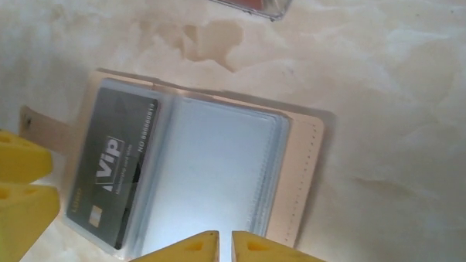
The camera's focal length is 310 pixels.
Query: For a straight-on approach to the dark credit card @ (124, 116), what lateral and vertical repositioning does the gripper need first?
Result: left by 6.0 centimetres; up by 0.2 centimetres
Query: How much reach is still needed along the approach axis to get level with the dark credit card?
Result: approx. 9.8 centimetres
